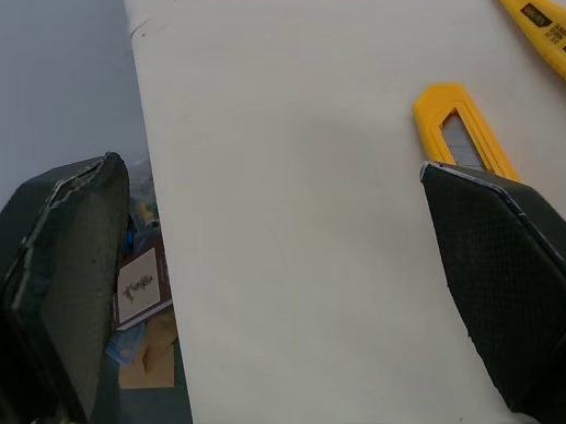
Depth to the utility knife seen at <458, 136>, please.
203 mm
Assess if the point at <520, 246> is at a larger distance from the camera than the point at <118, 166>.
No
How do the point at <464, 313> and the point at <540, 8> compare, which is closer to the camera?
The point at <464, 313>
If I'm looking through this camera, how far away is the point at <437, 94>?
213 mm
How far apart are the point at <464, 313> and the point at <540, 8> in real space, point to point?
182 mm
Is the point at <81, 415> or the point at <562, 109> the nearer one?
The point at <81, 415>
